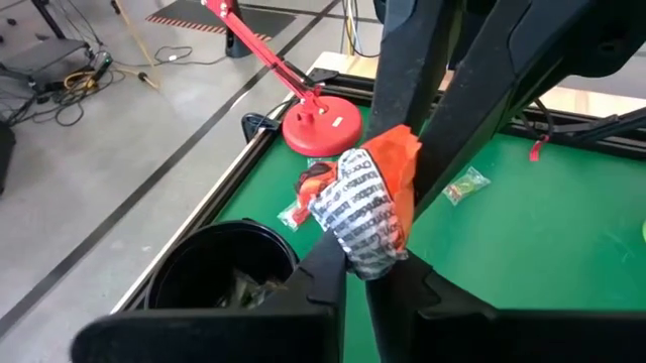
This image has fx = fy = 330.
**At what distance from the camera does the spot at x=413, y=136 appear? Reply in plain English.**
Its depth is about 0.07 m.

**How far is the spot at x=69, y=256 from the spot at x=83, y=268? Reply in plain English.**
Straight line: 0.12 m.

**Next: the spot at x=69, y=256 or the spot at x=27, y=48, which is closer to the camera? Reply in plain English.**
The spot at x=69, y=256.

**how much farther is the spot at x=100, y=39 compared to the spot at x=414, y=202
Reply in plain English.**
Looks like 2.82 m.

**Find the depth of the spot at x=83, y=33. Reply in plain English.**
2.91 m from the camera.

